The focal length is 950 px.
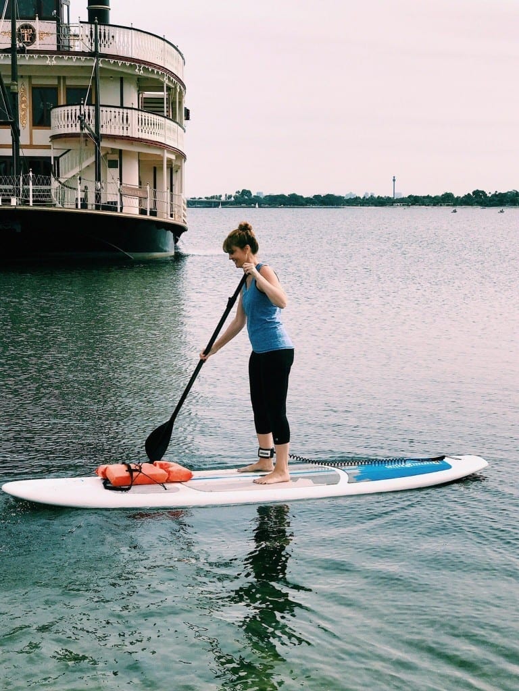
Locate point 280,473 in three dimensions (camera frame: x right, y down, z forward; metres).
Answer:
(0.16, 0.95, 7.06)

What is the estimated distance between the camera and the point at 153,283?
25.2m

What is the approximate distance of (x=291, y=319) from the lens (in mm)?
18875

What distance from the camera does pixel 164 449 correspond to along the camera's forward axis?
24.2ft

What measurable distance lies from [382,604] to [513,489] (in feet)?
8.09

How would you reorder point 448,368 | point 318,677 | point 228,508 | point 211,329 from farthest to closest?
point 211,329 > point 448,368 > point 228,508 > point 318,677

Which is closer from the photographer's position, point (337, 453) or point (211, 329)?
point (337, 453)

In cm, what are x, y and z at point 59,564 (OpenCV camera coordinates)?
(-119, 131, 565)

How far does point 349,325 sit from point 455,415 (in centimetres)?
796

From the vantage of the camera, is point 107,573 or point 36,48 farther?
point 36,48

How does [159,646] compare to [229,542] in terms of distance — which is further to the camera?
[229,542]

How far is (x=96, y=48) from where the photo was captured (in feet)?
95.8

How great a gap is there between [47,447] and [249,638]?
158 inches

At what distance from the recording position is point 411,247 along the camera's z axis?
6241cm

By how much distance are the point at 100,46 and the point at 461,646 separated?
95.4 feet

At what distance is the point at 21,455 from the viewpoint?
8.08 m

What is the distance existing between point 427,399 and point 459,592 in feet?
18.2

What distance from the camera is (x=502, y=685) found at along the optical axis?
4.41 metres

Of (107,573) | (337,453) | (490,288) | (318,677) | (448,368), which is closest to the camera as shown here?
(318,677)

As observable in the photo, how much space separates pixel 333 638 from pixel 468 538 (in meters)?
1.77

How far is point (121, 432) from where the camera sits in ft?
29.4

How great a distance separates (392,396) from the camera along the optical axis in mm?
10977

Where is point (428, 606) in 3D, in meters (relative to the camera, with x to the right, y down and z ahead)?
(0.93, 1.44, 5.23)
